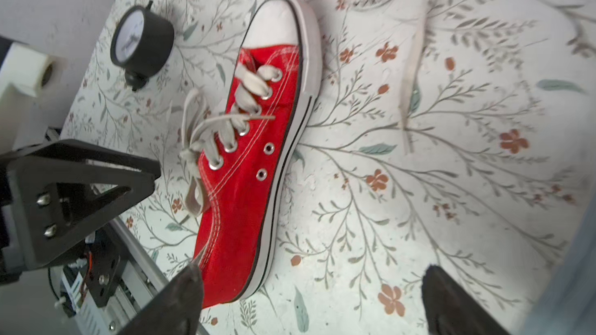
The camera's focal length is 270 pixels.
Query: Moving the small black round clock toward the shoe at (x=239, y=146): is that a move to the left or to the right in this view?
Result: right
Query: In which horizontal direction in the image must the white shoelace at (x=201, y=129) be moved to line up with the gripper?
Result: right
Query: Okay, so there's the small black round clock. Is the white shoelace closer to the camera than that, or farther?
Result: closer
